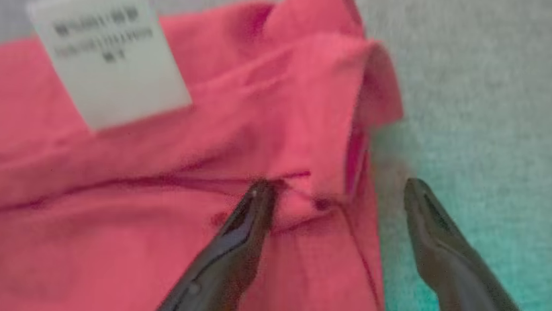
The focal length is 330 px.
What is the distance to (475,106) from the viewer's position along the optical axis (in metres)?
0.10

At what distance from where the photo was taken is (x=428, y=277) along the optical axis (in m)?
0.08

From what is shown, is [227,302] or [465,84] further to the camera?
[465,84]

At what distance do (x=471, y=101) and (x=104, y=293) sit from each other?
13.2 cm

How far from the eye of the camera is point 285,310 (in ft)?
0.32

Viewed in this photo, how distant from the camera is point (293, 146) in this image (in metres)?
0.10

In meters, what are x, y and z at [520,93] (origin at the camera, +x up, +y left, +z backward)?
(0.020, -0.077, -0.094)

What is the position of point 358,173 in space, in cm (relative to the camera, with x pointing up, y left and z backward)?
(-0.6, -2.5, -9.9)

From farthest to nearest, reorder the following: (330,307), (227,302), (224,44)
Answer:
(224,44) > (330,307) > (227,302)

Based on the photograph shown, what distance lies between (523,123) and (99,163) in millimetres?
134

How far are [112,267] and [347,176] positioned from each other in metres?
0.08

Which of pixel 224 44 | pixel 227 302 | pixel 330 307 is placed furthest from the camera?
pixel 224 44

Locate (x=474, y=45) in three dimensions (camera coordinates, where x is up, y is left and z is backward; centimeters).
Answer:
(3.7, -6.6, -10.2)

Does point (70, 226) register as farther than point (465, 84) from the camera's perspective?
Yes

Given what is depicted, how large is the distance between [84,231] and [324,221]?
80 millimetres

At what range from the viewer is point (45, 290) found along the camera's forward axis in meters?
0.12

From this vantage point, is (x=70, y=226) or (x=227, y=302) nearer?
(x=227, y=302)

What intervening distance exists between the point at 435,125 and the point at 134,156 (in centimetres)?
9.5

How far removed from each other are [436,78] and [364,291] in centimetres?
7.2

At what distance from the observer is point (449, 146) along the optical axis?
9.6 centimetres

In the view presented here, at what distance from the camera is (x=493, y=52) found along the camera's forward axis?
0.327 feet

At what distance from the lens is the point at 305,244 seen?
0.335 feet

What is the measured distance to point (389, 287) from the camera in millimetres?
93
